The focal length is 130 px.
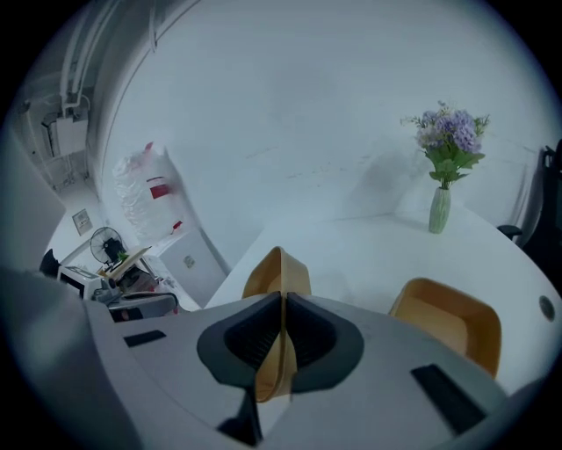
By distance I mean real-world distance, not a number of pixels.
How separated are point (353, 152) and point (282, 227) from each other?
0.383 meters

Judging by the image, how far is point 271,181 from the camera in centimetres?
48.2

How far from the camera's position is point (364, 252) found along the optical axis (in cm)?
30.7

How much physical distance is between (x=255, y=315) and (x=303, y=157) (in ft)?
1.494

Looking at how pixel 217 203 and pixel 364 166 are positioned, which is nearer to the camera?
pixel 364 166

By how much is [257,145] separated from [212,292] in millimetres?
840

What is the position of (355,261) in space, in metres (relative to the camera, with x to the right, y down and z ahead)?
(0.174, 0.081, 0.294)

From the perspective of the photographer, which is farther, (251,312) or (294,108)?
(294,108)

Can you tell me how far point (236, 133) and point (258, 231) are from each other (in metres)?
0.425

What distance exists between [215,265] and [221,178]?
1.837 ft

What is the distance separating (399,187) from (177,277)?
1.035 metres

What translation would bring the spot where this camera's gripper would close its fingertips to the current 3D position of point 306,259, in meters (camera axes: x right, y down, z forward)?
(0.068, 0.033, 0.244)

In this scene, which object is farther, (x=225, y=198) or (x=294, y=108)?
(x=225, y=198)

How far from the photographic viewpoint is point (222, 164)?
1.629 ft

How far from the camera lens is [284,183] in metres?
0.472

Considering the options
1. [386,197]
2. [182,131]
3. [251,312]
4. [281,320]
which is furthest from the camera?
[182,131]

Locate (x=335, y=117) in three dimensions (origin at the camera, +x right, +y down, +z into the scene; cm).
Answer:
(16.2, -34.3, 32.3)

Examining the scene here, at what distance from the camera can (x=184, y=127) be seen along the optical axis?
0.444m

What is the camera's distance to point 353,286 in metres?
0.238

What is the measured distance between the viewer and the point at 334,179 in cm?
42.1

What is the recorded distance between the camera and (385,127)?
0.291 metres

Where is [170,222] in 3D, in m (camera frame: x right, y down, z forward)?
(-0.615, -0.029, 0.594)

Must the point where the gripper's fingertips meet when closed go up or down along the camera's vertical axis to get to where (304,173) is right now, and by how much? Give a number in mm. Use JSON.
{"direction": "up", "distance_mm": 243}

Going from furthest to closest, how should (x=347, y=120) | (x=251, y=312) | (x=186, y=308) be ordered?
(x=186, y=308)
(x=347, y=120)
(x=251, y=312)

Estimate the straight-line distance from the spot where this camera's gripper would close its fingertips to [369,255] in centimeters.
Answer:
29.1

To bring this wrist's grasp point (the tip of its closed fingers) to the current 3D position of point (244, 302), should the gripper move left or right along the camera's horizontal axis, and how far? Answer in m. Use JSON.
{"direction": "left", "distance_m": 0.022}

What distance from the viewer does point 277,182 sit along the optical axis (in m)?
0.478
